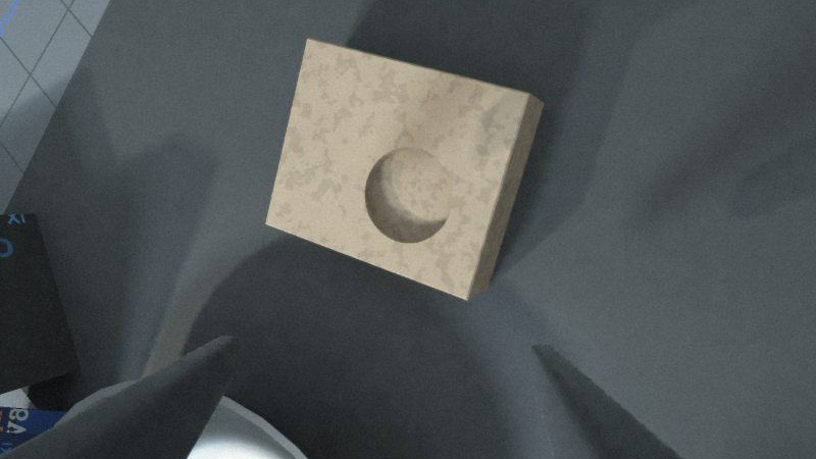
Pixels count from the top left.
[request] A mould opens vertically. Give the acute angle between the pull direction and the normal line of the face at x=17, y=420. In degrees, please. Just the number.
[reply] 90
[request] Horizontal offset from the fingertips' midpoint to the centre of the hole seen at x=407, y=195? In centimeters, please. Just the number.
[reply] 4.1
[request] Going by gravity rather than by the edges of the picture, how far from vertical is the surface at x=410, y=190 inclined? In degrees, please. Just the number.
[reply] 90
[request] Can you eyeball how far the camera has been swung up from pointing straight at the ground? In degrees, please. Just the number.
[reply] 24
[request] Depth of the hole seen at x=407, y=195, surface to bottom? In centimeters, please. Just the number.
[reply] 0.5
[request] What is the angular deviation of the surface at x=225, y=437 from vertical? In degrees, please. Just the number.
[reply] 58
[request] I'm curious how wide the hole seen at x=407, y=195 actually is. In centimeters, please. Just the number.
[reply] 2.8
